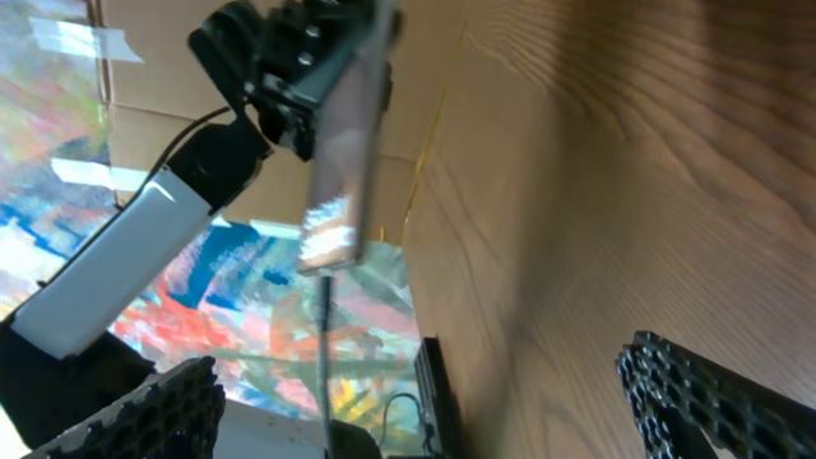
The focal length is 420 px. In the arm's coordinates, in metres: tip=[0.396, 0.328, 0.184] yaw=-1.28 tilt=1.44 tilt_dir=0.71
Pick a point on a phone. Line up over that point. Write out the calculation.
Phone: at (344, 166)
Where the gripper would land: right of the picture
Offset right in the picture ~ -0.056 m
Offset up in the picture ~ 0.128 m
Picture right, in the arm's axes = (cos(yaw), sin(yaw)) = (cos(-1.28), sin(-1.28)) = (0.287, -0.958)
Picture up, in the arm's axes = (-sin(yaw), cos(yaw)) = (0.958, 0.287)
Move = offset right * picture right + offset up * picture up = -0.056 * (0.287, -0.958) + 0.128 * (0.958, 0.287) = (0.107, 0.090) m
New position = tip + move = (0.396, 0.328) + (0.107, 0.090) = (0.503, 0.418) m
Length of the move = sqrt(0.107**2 + 0.090**2) = 0.140 m
Lined up before moving (within 0.02 m)? 0.140 >= 0.02, so no
